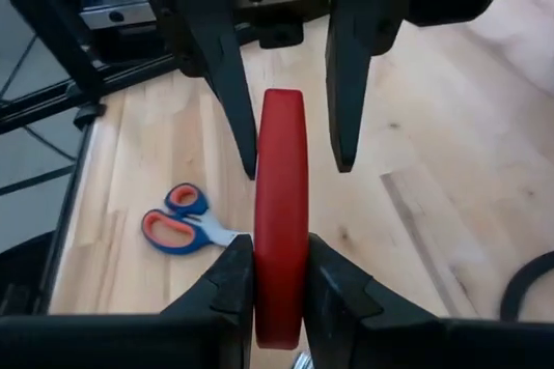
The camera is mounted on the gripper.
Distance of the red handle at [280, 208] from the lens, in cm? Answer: 8.6 cm
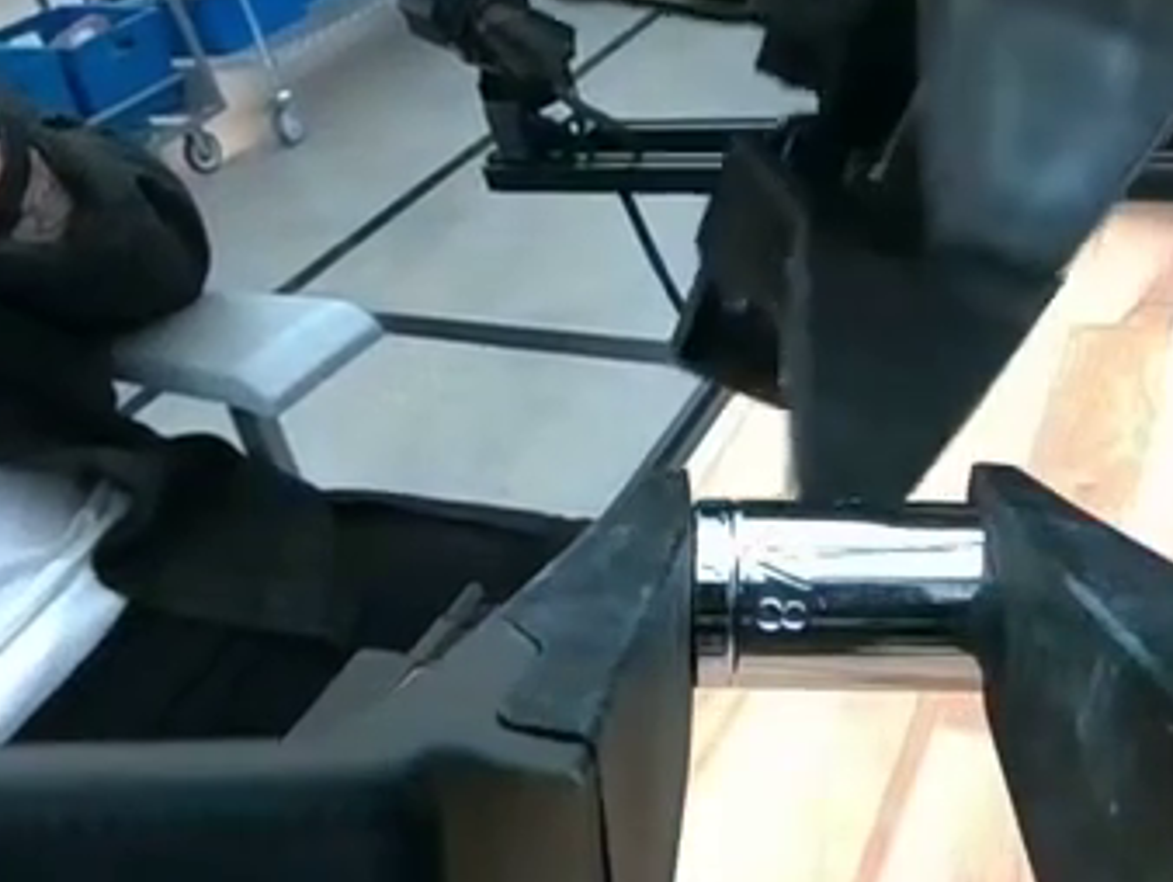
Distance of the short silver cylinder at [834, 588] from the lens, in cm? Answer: 9.2 cm
